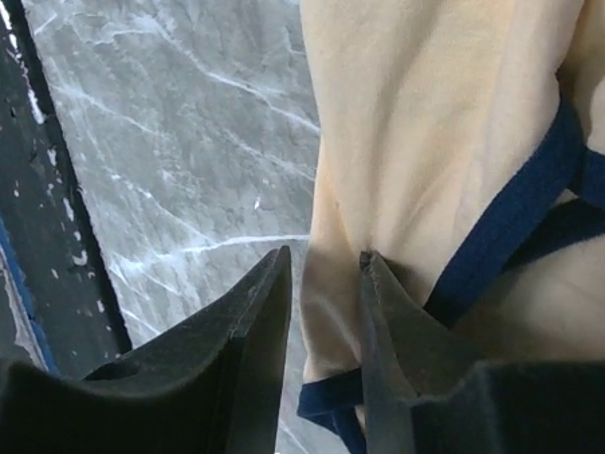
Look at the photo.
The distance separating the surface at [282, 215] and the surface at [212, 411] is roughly 10.2 cm.
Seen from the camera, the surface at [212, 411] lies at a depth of 6.9 cm.
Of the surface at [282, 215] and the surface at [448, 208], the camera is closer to the surface at [448, 208].
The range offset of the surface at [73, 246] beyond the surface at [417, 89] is 13.0 cm.
